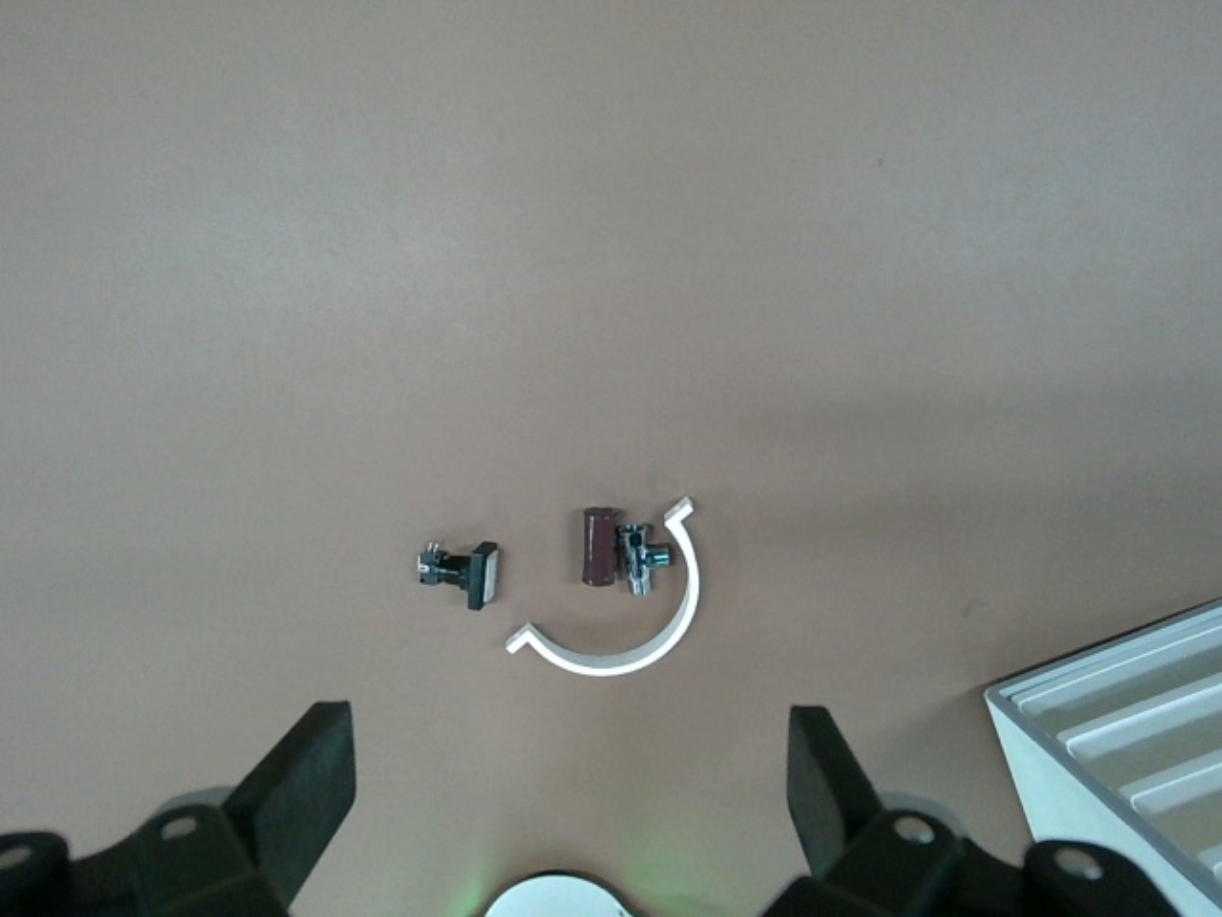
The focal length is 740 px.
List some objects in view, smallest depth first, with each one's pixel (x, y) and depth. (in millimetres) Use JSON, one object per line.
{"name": "white plastic tray", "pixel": [1117, 744], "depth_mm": 567}
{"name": "dark brown cylinder", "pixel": [600, 553], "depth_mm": 604}
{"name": "metal pipe fitting", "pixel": [640, 558], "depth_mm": 612}
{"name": "white curved plastic part", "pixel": [655, 648], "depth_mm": 634}

